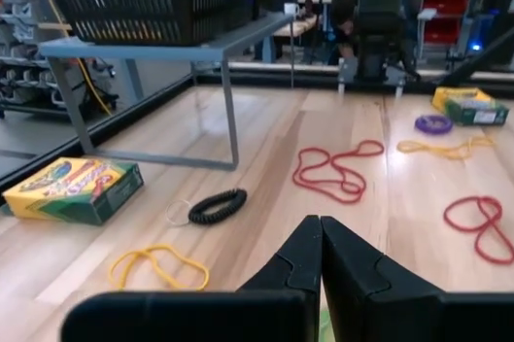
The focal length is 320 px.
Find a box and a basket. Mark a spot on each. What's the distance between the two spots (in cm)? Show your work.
Box: at (77, 192), depth ≈ 28.9 cm
Basket: at (111, 22), depth ≈ 30.2 cm
Difference in the image plane ≈ 16.6 cm
Depth difference = 30.2 − 28.9 = 1.3 cm
Distance = √(difference in the image plane² + depth difference²) = √(16.6² + 1.3²) = 16.7 cm
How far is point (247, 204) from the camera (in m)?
0.317
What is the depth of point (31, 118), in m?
2.642
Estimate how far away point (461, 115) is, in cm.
46.2
